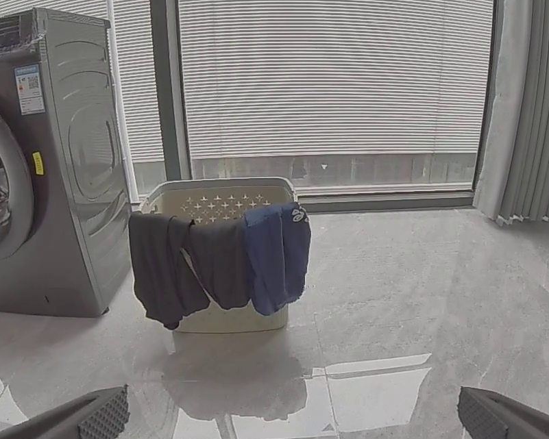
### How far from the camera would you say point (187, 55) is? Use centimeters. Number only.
140.6

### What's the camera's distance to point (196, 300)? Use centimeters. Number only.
79.7

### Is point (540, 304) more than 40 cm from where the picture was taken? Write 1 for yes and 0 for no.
1

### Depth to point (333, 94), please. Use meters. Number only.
1.504

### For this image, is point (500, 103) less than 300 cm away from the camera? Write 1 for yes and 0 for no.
1

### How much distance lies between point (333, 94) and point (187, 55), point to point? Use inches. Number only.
25.7

